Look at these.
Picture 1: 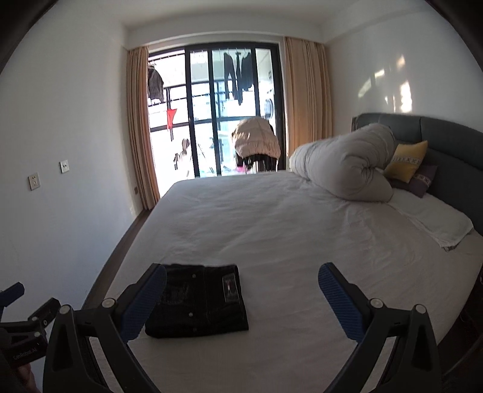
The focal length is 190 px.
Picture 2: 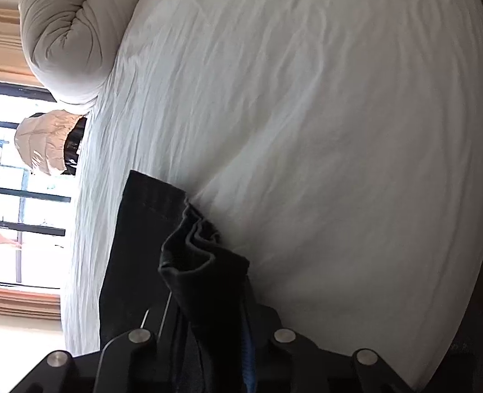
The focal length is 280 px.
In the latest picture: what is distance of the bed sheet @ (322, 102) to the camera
11 centimetres

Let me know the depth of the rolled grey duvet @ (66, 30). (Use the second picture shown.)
64 centimetres

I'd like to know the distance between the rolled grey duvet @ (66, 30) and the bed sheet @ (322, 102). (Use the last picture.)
92 centimetres

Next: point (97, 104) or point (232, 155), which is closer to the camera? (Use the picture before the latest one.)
point (97, 104)

